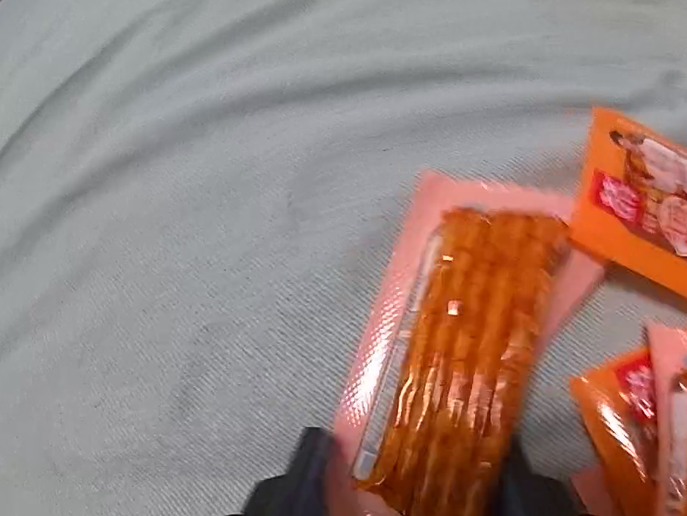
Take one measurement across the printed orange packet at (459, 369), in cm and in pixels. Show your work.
Real size ≈ 4.5 cm
Edge pixels: (363, 332), (522, 393)
Size in the image = √((522 − 363)² + (393 − 332)²) = 170 px
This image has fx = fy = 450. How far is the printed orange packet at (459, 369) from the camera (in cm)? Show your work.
Distance = focal length × real size ÷ size in the image = 450 × 4.5 ÷ 170 = 11.9 cm
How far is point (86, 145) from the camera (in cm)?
15.5
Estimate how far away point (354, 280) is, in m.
0.129
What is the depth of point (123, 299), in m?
0.130
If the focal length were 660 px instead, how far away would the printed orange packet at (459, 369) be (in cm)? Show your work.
Distance = focal length × real size ÷ size in the image = 660 × 4.5 ÷ 170 = 17.5 cm
